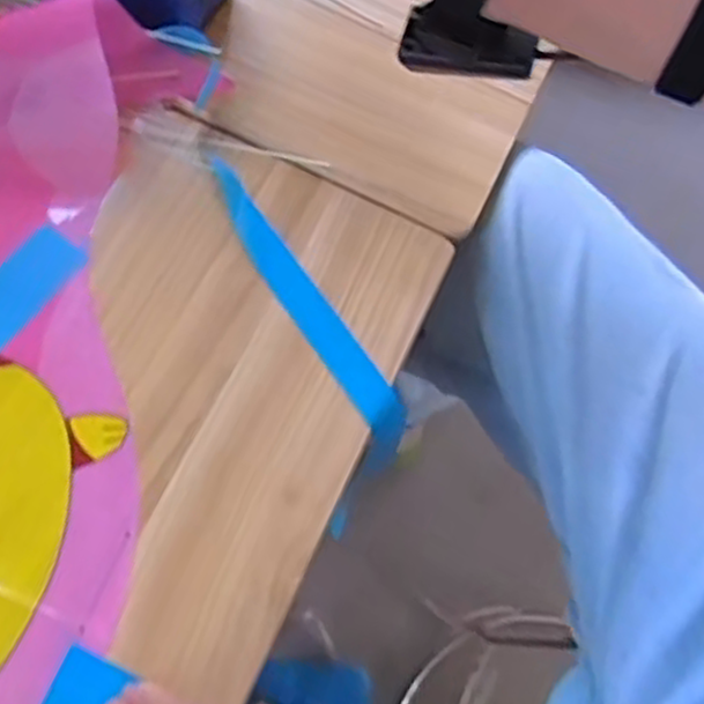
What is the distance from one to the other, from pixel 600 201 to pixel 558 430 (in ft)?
0.501

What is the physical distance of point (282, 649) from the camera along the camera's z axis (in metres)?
0.918

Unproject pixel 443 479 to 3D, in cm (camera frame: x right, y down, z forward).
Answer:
(10.4, 14.4, 101.0)

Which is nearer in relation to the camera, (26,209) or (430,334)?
(26,209)

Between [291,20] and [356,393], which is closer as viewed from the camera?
[356,393]

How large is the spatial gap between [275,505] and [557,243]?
0.234 metres

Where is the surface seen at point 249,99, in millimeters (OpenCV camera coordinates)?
(-69, -170, 542)

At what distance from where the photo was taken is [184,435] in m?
0.474

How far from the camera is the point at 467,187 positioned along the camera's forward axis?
53.5 cm

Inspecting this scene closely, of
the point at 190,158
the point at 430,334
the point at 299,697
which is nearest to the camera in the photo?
the point at 190,158

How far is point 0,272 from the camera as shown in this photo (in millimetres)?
488

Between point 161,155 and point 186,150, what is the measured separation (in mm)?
17

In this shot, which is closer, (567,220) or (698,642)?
(698,642)

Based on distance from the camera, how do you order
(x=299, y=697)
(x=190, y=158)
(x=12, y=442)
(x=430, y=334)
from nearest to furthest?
(x=12, y=442)
(x=190, y=158)
(x=430, y=334)
(x=299, y=697)

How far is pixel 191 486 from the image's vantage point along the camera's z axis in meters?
0.466

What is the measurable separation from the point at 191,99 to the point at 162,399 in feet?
0.665

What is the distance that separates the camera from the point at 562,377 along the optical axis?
518 millimetres

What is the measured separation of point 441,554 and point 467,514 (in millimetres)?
54

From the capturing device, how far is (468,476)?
101.4 centimetres

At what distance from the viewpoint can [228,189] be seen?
51.1 centimetres

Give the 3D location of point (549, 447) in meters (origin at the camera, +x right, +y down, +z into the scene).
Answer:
(0.119, 0.056, 0.531)

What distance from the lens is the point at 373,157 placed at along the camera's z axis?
541mm

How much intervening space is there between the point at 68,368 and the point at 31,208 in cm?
10.8
